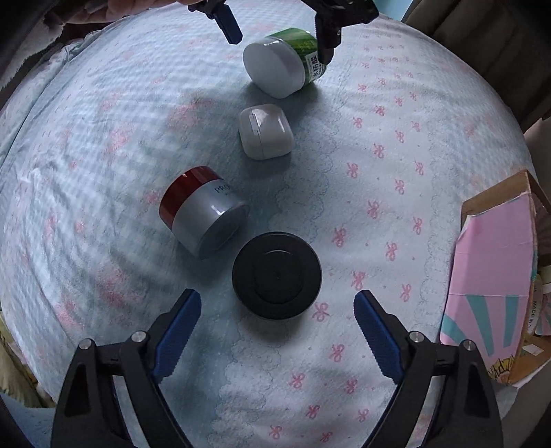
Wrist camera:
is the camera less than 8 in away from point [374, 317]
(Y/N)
Y
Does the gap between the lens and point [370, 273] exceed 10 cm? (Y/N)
Y
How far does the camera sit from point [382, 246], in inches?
approx. 6.3 in
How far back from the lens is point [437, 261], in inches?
approx. 6.2 in
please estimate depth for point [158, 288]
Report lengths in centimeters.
approx. 15.0 cm
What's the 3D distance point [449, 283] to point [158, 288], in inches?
approx. 10.5 in
